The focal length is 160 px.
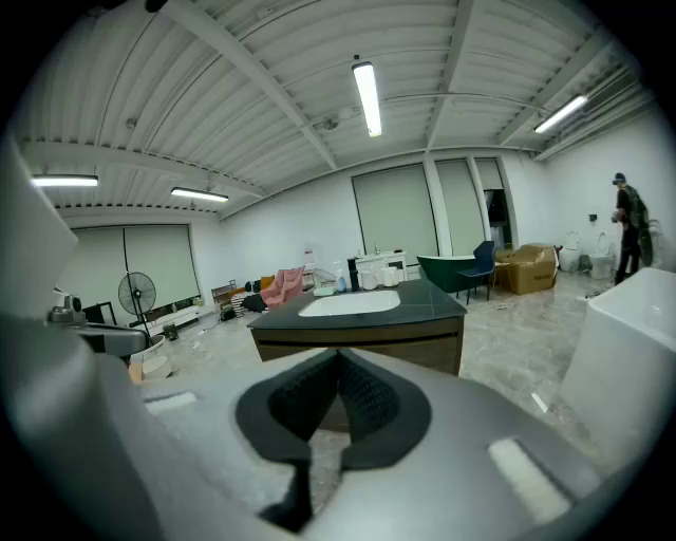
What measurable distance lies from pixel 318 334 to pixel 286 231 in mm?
3649

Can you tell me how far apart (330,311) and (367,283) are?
0.279m

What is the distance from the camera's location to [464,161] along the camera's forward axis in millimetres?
2565

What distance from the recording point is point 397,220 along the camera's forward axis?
3.172 metres

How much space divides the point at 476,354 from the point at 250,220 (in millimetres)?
5158

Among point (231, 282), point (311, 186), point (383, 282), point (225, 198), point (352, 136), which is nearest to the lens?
point (383, 282)

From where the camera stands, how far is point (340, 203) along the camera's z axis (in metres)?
3.355

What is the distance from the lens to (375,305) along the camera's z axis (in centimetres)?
61.3

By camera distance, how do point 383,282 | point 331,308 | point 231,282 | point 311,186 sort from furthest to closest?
point 231,282 > point 311,186 > point 383,282 > point 331,308

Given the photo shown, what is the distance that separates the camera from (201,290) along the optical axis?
3615 millimetres

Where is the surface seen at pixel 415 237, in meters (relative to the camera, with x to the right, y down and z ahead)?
(1.583, -0.690, 3.116)

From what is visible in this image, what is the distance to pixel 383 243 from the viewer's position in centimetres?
330.6

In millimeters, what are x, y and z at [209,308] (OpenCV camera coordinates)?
(-3543, 1031, 3569)

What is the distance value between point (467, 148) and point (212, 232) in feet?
22.809

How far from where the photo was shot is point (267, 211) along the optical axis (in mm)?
3828

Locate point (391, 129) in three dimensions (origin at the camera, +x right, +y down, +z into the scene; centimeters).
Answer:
(89.0, -244.2, 216.0)

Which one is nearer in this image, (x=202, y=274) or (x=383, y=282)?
(x=383, y=282)

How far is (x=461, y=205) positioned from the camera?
275.5 centimetres

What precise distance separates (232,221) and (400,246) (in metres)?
4.732

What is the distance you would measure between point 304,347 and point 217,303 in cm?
471.4

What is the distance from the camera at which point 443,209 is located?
2784 millimetres

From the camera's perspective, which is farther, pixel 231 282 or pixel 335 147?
pixel 231 282

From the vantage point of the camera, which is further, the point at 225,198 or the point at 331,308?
the point at 225,198
